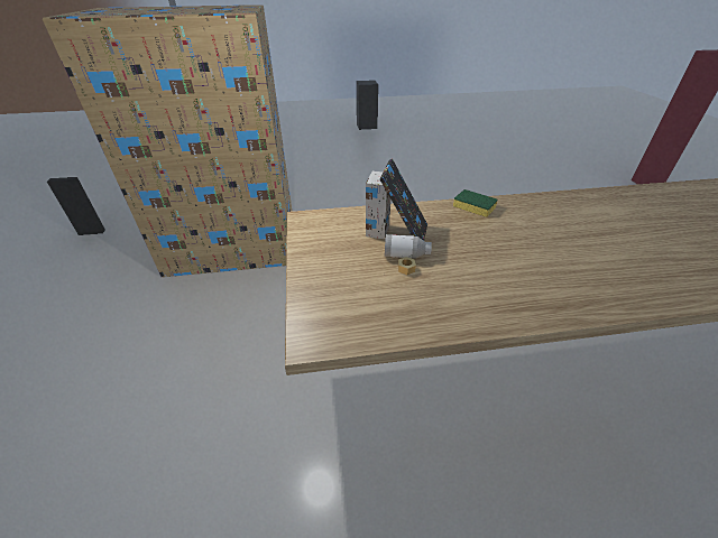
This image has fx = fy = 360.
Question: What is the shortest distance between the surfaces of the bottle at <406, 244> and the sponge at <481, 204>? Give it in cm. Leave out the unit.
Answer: 25.1

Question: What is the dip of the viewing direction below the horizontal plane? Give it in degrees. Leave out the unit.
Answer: 39

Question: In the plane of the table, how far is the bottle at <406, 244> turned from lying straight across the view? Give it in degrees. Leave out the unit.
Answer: 7

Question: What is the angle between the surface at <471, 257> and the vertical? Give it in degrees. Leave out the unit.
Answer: 90

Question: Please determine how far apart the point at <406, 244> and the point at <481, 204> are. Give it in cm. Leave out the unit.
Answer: 32.5

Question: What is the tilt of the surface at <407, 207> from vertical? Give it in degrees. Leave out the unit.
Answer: 31

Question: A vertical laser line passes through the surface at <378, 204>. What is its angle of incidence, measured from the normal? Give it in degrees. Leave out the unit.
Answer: 90

